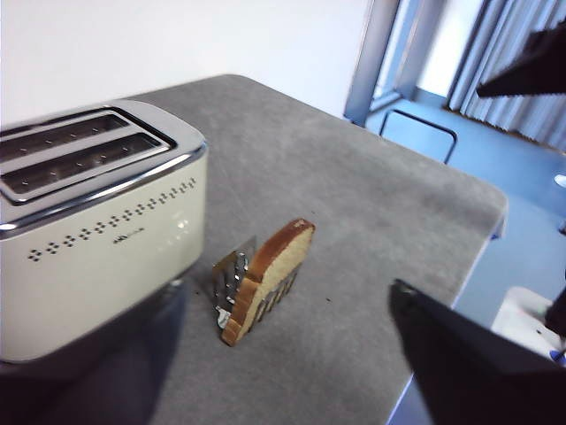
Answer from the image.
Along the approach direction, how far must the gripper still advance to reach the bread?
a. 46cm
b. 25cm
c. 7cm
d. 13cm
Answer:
b
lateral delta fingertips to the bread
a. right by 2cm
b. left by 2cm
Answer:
b
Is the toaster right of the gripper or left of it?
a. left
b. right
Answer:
a
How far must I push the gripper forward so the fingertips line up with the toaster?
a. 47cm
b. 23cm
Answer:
b
